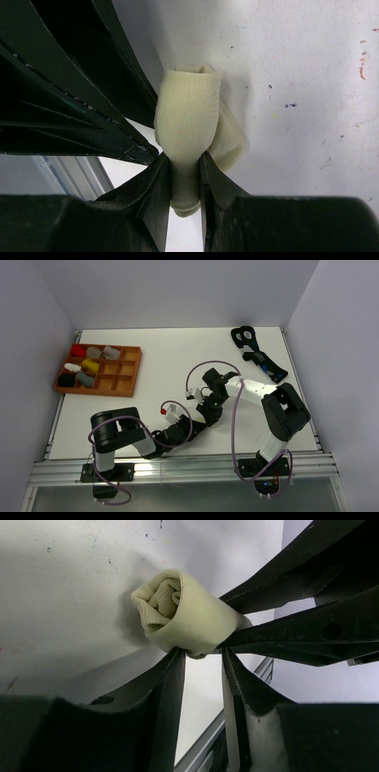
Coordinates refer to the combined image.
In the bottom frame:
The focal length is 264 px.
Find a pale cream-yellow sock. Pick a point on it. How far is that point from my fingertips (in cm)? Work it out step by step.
Where the fingertips would meet: at (202, 651), depth ≈ 14.9 cm
Pale cream-yellow sock: at (187, 615), depth ≈ 11.5 cm
Forward = object depth - fingertip depth = 11.5 - 14.9 = -3.4 cm
Right of the fingertips ≈ -0.5 cm
Down from the fingertips ≈ -2.0 cm
Distance = sqrt(forward^2 + right^2 + down^2) = sqrt((-3.4)^2 + (-0.5)^2 + (-2.0)^2) = 4.0 cm
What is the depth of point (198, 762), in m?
0.254
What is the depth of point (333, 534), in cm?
11.0
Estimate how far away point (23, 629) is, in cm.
8.7
